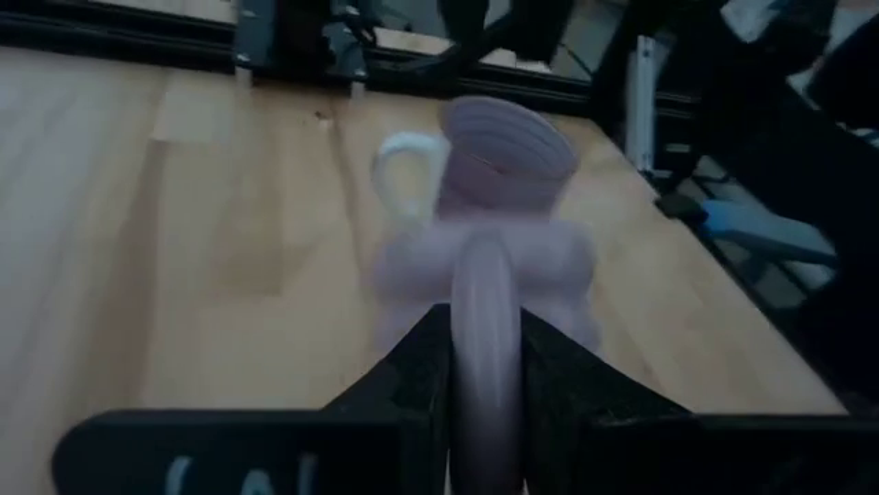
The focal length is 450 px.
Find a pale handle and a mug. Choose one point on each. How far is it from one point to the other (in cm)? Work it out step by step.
Pale handle: pixel (426, 145), depth: about 25.9 cm
Mug: pixel (523, 158), depth: about 27.5 cm
Offset in the image plane: about 6.0 cm
Depth offset = 27.5 - 25.9 = 1.6 cm
Total distance = sqrt(offset in the image plane^2 + depth offset^2) = sqrt(6.0^2 + 1.6^2) = 6.2 cm
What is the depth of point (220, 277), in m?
0.261
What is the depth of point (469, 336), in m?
0.085
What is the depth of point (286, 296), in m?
0.264
